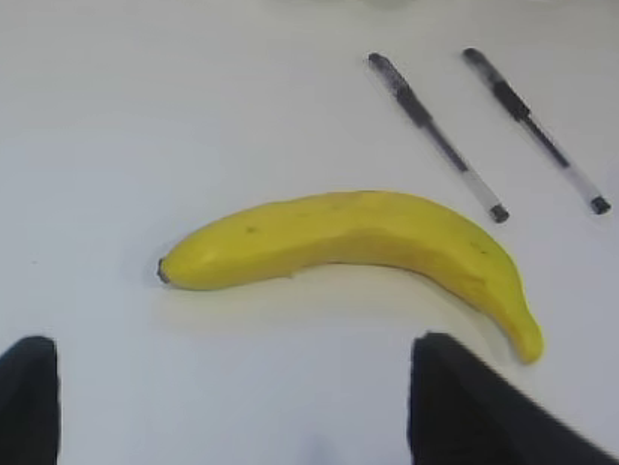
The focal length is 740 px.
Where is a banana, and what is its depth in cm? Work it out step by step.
Pixel: (355, 228)
Endpoints: (212, 223), (522, 290)
Apparent size = sqrt((522 - 212)^2 + (290 - 223)^2) = 317 px
True size: about 16.5 cm
Depth = focal length * true size / apparent size = 740 * 16.5 / 317 = 38.5 cm
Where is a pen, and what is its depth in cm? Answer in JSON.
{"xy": [405, 96], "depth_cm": 49.9}
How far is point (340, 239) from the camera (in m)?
0.387
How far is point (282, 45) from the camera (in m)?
0.524
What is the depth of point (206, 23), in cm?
52.9
